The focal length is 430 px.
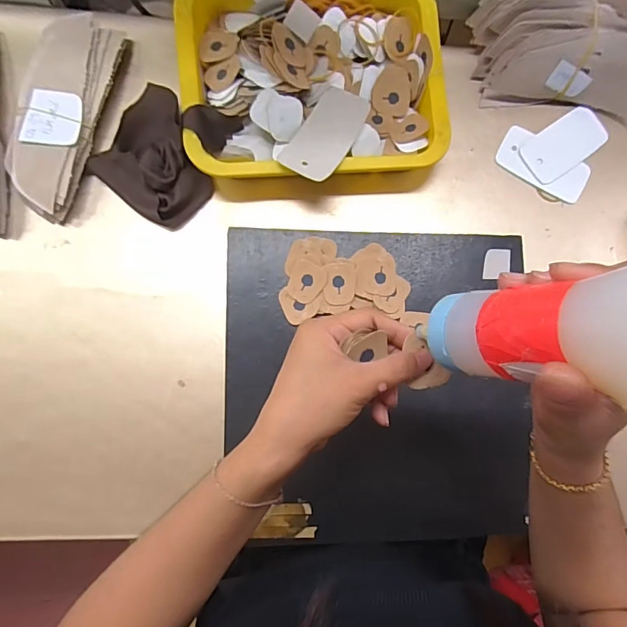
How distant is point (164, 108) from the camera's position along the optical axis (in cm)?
47.9

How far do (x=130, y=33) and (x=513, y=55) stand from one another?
393 millimetres

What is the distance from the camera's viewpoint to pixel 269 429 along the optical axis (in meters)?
0.259

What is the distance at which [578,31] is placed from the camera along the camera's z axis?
429mm

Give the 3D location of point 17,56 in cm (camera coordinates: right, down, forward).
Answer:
(-28.9, -25.1, 50.4)

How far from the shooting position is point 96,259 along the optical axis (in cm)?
46.6

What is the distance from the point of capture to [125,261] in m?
0.464

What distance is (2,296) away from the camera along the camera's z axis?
0.462 metres

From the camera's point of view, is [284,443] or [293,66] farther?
[293,66]

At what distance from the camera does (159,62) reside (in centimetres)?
51.2

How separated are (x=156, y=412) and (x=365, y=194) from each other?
0.309m

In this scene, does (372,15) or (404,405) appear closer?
(404,405)

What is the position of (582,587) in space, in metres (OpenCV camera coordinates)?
(0.197, 0.201, 0.275)

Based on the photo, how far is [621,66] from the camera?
1.457 feet

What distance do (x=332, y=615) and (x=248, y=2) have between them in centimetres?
54.3

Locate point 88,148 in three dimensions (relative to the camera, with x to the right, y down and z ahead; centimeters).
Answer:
(-21.2, -15.4, 46.8)

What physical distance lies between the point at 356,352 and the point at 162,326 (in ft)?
0.822

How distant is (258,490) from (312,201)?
0.313 m

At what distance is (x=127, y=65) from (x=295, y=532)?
1.620 ft

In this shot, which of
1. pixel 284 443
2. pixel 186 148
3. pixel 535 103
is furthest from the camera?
pixel 535 103

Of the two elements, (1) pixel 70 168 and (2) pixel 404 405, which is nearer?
(2) pixel 404 405

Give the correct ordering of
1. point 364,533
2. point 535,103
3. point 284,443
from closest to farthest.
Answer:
1. point 284,443
2. point 364,533
3. point 535,103

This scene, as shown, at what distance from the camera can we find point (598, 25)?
43.3 centimetres
